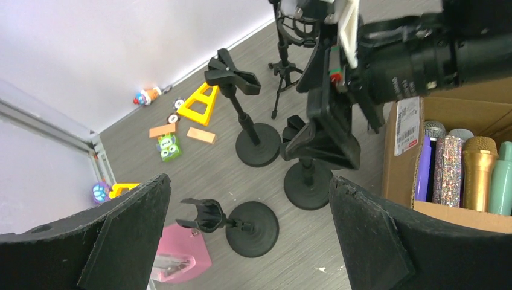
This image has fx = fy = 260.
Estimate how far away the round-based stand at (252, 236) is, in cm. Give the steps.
True size: about 11.2 cm
Edges: (252, 201), (252, 257)
Apparent size = 257 - 201 = 56 px
Depth = focal length * true size / apparent size = 260 * 11.2 / 56 = 52.0 cm
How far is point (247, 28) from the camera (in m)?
0.766
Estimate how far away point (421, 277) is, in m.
0.069
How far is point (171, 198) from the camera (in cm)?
62.6
